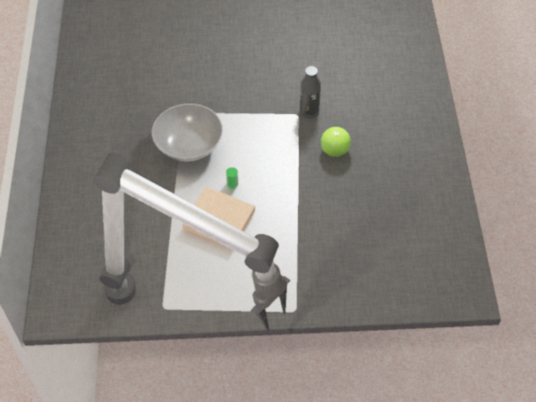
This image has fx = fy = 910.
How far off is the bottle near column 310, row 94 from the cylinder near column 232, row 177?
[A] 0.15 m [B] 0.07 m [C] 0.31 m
C
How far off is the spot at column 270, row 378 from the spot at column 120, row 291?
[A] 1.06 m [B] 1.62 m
A
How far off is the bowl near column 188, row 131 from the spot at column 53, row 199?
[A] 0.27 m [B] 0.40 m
B
